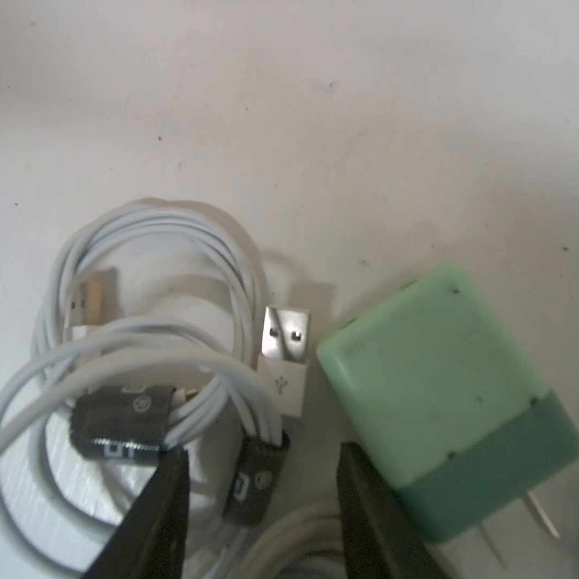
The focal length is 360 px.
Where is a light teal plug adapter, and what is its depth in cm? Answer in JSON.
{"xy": [441, 387], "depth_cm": 8.0}
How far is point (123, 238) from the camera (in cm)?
11.6
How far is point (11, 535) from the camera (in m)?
0.11
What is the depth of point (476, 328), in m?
0.08
